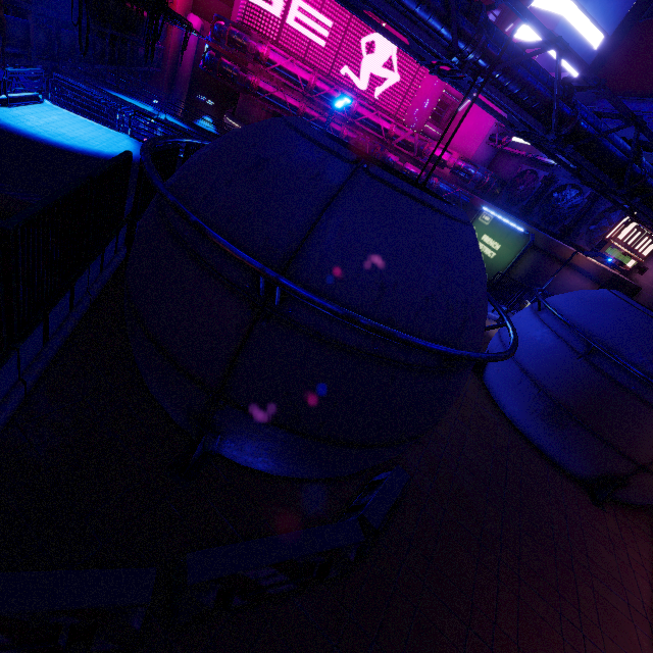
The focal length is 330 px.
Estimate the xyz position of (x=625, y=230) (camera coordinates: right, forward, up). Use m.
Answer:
(18.21, 19.86, 5.86)

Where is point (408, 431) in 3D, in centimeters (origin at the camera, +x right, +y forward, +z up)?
(136, 539, -173)

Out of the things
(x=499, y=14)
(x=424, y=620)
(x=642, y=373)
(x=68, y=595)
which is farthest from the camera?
(x=499, y=14)

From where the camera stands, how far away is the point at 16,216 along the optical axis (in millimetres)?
3971

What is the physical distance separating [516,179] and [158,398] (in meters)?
38.7

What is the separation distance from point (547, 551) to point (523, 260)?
25172 mm

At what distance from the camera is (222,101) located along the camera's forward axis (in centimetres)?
4581

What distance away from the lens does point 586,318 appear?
34.5ft

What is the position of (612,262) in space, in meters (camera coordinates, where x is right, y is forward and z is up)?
(18.44, 21.03, 4.11)

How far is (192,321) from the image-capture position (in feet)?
14.4

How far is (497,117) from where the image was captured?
13.7 metres

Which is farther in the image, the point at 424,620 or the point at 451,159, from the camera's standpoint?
the point at 451,159

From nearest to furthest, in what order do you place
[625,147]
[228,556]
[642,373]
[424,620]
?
[228,556] < [424,620] < [642,373] < [625,147]

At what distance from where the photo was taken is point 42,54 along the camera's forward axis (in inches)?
680

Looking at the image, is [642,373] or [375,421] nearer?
[375,421]

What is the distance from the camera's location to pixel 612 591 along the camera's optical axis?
24.3ft

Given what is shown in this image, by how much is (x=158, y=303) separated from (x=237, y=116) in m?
41.4

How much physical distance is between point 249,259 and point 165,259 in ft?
5.77

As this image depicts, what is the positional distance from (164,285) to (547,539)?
996 centimetres

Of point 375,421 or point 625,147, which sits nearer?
point 375,421

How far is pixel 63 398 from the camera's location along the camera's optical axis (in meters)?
5.37

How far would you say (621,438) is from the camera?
927cm

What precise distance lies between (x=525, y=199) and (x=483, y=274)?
3254cm
